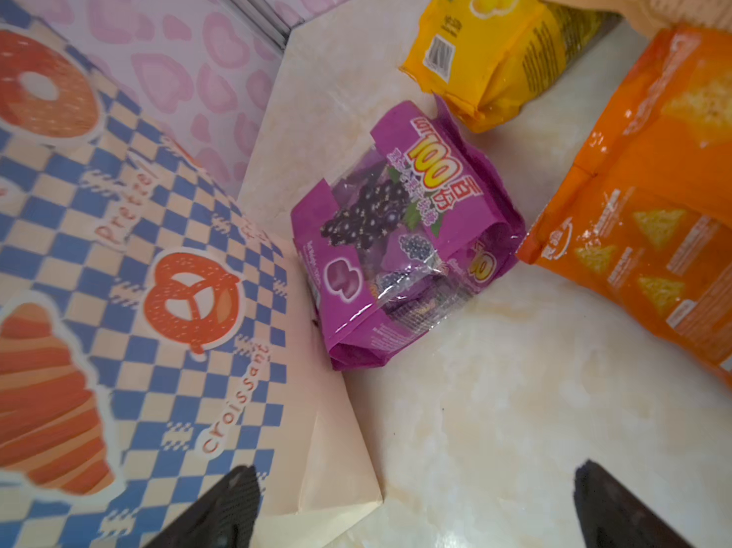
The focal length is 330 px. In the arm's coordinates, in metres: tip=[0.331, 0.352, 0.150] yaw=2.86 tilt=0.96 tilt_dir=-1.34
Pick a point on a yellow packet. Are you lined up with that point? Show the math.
Yellow packet: pixel (493, 47)
Where the gripper would land if lowered vertically: (539, 446)
Offset right in the picture ≈ 0.016 m, ignoring height (the point only appears left of the landing spot because of the viewpoint)
Offset up in the picture ≈ 0.234 m
Picture right, in the arm's axes = (cos(yaw), sin(yaw)) = (cos(2.86), sin(2.86)) = (-0.961, 0.278)
Picture up, in the arm's axes = (-sin(yaw), cos(yaw)) = (-0.278, -0.961)
Move = offset right × picture right + offset up × picture up = 0.016 × (-0.961, 0.278) + 0.234 × (-0.278, -0.961) = (-0.080, -0.220) m
Goal = tip + move = (0.331, 0.352) + (-0.080, -0.220) = (0.251, 0.132) m
Length of the move = √((-0.080)² + (-0.220)²) = 0.234 m
Lined up (within 0.02 m)? 0.234 ≥ 0.02, so no
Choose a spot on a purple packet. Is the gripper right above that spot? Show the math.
Purple packet: pixel (407, 236)
Where the gripper would land if lowered vertically: (539, 446)
Offset right in the picture ≈ -0.050 m
Offset up in the picture ≈ 0.120 m
Picture right, in the arm's axes = (cos(yaw), sin(yaw)) = (cos(2.86), sin(2.86)) = (-0.961, 0.278)
Picture up, in the arm's axes = (-sin(yaw), cos(yaw)) = (-0.278, -0.961)
Move = offset right × picture right + offset up × picture up = -0.050 × (-0.961, 0.278) + 0.120 × (-0.278, -0.961) = (0.015, -0.129) m
Goal = tip + move = (0.331, 0.352) + (0.015, -0.129) = (0.346, 0.223) m
Length of the move = √(0.015² + (-0.129)²) = 0.130 m
Lined up (within 0.02 m)? 0.130 ≥ 0.02, so no
